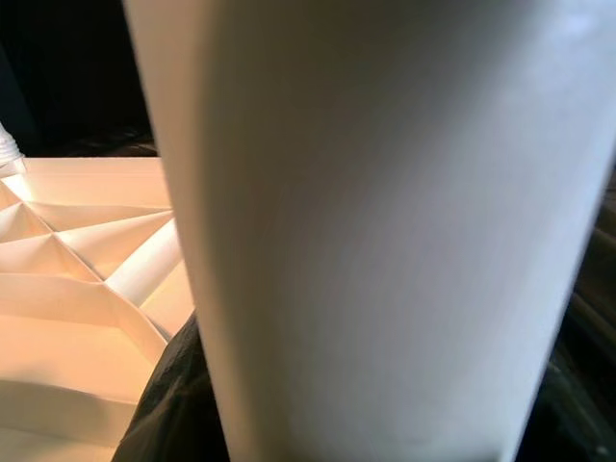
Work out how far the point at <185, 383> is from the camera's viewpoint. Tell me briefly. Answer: From the lens, the point at <185, 383> is about 6.1 centimetres away.
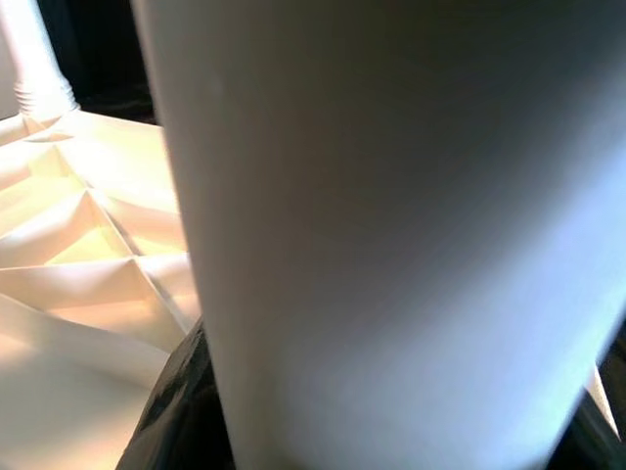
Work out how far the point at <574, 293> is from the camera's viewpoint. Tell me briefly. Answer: From the lens, the point at <574, 293> is about 5.2 centimetres away.
